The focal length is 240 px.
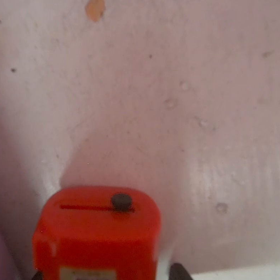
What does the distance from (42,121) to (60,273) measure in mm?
43

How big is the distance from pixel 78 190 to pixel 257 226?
67mm

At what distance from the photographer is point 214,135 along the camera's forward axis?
0.081m

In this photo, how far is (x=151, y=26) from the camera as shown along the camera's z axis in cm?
6.9

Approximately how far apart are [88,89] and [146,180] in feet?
0.116

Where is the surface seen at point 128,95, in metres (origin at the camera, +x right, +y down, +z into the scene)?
(-0.004, -0.013, 0.075)

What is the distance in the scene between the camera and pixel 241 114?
0.259 ft

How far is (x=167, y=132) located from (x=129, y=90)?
18 millimetres

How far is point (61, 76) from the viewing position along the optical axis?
0.071m

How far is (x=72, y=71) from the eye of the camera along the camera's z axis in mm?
71

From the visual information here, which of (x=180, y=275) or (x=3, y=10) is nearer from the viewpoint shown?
(x=3, y=10)

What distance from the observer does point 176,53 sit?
72mm

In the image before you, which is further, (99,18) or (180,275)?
(180,275)

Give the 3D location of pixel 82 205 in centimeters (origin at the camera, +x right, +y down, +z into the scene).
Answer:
(-1.9, 1.9, 7.4)

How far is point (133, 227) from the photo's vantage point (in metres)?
0.068

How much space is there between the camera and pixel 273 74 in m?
0.075
